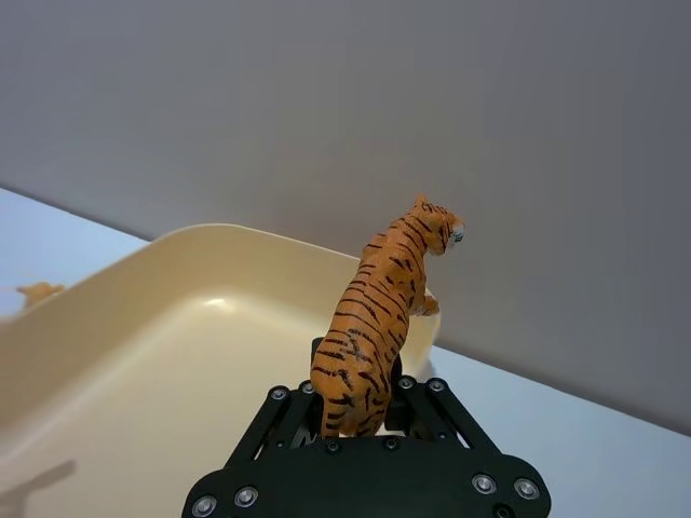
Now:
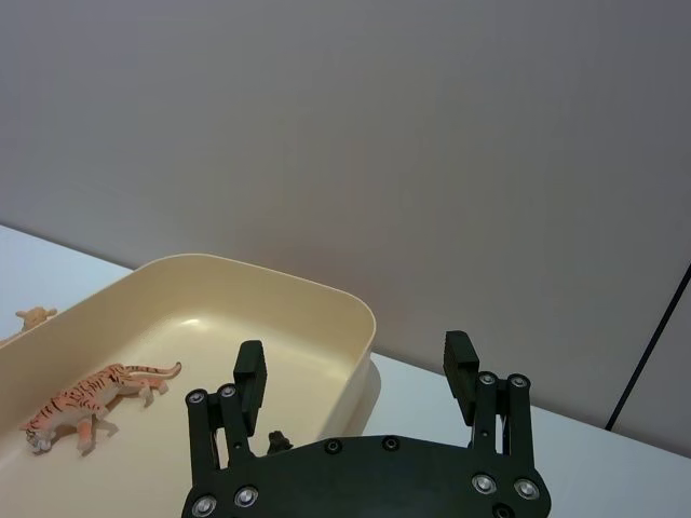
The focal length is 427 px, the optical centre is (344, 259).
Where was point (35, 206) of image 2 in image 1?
[45, 174]
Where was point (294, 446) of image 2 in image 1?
hidden
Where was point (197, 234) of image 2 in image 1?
[220, 203]
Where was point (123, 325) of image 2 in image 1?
[139, 304]
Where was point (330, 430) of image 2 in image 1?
hidden
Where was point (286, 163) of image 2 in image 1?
[327, 116]
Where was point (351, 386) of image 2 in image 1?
hidden
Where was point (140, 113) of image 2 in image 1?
[157, 61]
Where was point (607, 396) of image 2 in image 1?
out of view
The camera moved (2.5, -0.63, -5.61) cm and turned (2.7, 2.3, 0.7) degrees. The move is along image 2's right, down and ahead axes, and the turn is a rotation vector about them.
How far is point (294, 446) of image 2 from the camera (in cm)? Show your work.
Same point in image 1: hidden, so can't triangulate
Depth ~ 34.4 cm
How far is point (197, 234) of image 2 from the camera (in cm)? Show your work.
Same point in image 1: (220, 203)
Lens distortion: small
Corrected for the turn = (220, 203) rotated by (-2.7, -2.3, -0.7) degrees = (201, 224)
Parallax in y = 224 - 234 = -10 px
Pixels from centre = 224 - 259 = -35 px
Depth = (focal length * move down - pixels from centre * move ahead) / parallax = (427 * (-0.63) - (-35) * (-5.61)) / (-10) = (-269.01 - 196.35) / (-10) = -465.36 / (-10) = 46.5 cm
